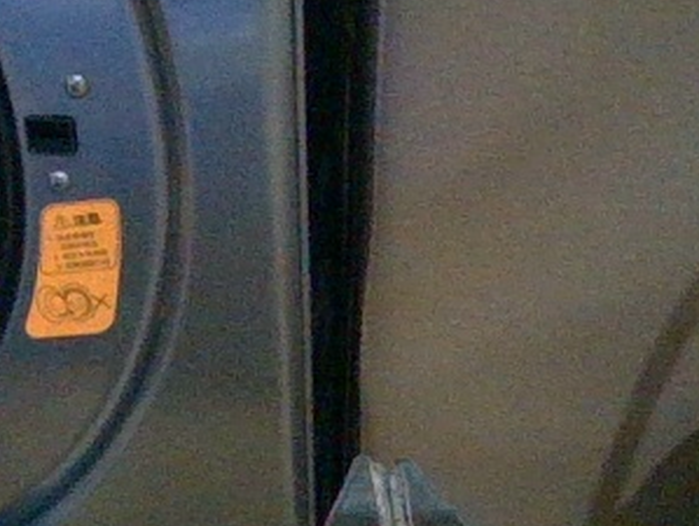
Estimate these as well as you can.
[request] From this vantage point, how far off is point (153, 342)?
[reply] roughly 37.7 cm
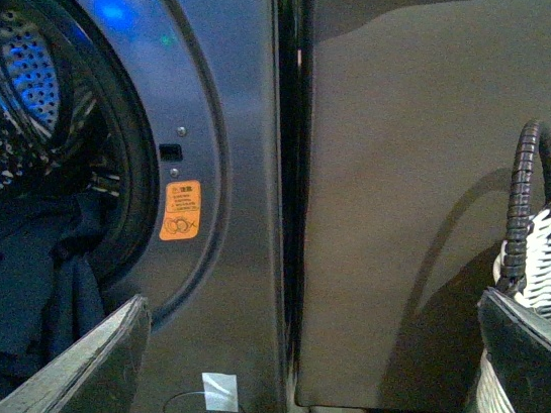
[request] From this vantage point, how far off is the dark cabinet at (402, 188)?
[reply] roughly 36.1 cm
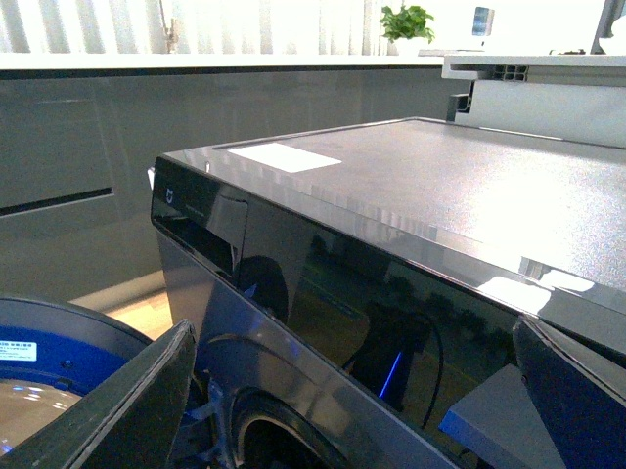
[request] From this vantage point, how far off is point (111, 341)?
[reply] roughly 43.7 cm
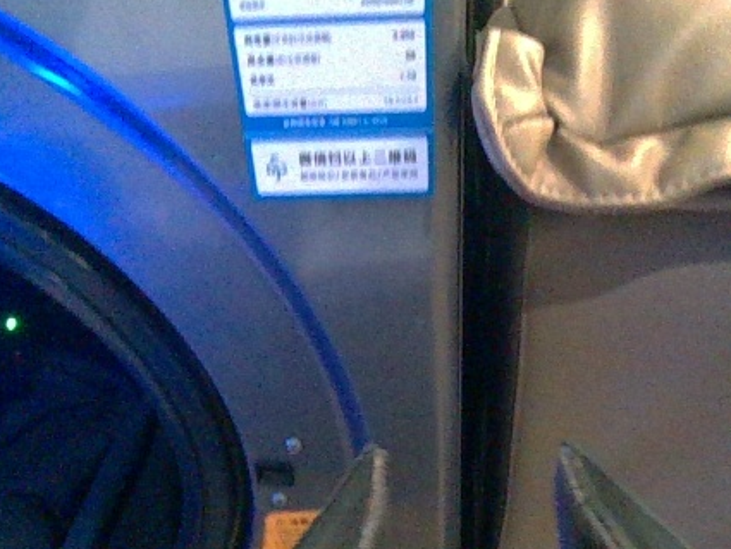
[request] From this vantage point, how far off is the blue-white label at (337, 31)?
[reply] roughly 22.4 cm
